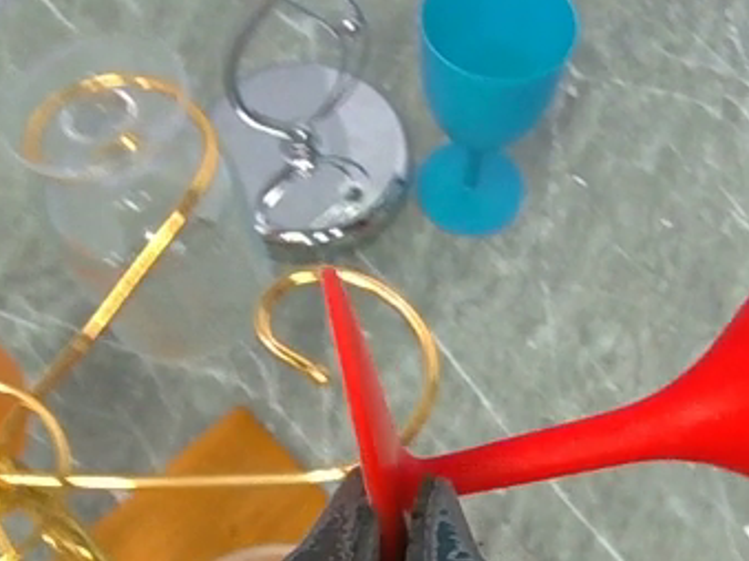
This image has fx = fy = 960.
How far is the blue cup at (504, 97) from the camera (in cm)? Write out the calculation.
True size ≈ 6.9 cm
Edges: (425, 96), (551, 99)
Apparent size = √((551 − 425)² + (99 − 96)²) = 126 px
Distance from the camera = focal length × true size ÷ apparent size = 960 × 6.9 ÷ 126 = 52.6 cm
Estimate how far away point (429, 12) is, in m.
0.514
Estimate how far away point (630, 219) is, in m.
0.661
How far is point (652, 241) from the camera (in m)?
0.657
